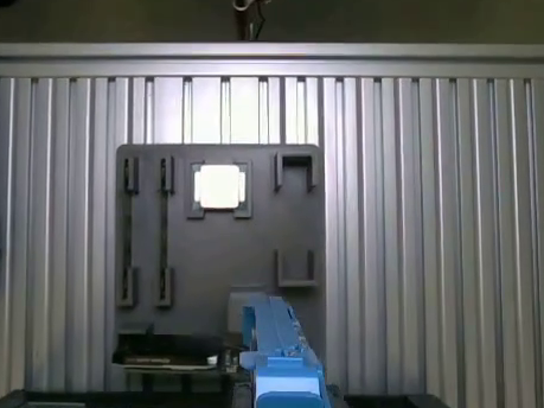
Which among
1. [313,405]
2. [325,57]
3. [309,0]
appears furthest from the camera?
[309,0]

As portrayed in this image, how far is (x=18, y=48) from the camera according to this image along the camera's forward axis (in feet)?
1.552

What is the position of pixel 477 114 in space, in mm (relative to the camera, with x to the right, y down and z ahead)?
(215, -94, 501)

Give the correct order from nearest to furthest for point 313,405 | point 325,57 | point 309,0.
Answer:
1. point 313,405
2. point 325,57
3. point 309,0

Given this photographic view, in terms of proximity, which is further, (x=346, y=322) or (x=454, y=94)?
(x=454, y=94)

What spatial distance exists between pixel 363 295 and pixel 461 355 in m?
0.118

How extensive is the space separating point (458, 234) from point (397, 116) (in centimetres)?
13.7

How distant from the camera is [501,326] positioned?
0.481 meters

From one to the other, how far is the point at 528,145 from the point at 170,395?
0.446 metres

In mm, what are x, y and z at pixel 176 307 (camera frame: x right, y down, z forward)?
(-94, 101, 449)

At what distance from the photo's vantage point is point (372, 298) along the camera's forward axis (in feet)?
1.553

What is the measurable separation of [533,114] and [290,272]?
1.010 feet

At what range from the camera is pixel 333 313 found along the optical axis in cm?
47.0

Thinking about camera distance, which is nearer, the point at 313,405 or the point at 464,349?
the point at 313,405

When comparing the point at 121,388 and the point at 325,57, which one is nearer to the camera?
the point at 121,388

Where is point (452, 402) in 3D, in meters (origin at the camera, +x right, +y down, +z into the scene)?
(0.181, 0.200, 0.470)

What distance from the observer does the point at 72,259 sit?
0.461 m

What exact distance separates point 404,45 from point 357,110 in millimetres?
87

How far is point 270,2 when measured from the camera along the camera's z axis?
4.444ft

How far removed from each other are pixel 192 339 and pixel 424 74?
358 mm

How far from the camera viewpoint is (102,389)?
44.6cm

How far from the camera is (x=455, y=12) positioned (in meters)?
1.403

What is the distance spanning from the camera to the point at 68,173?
1.533 feet
